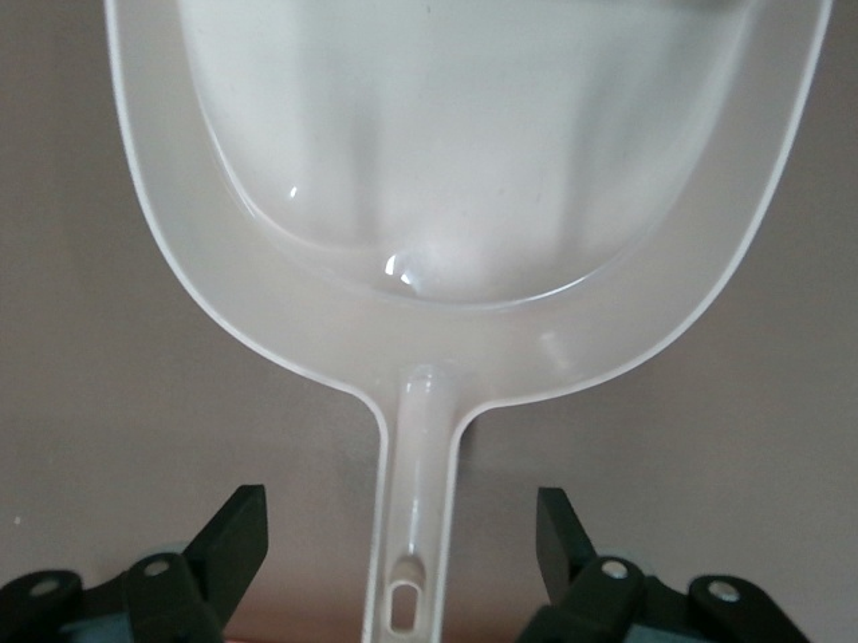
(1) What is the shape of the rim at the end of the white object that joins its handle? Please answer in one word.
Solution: Curved
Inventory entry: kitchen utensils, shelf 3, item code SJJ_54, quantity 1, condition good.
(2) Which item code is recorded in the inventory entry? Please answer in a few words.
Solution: Item code SJJ_54
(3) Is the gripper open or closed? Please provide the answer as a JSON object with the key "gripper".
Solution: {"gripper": "open"}
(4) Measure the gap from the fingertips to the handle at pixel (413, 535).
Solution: Around 4.6 centimeters
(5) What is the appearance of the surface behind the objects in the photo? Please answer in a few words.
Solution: A plain, greyish-brown surface
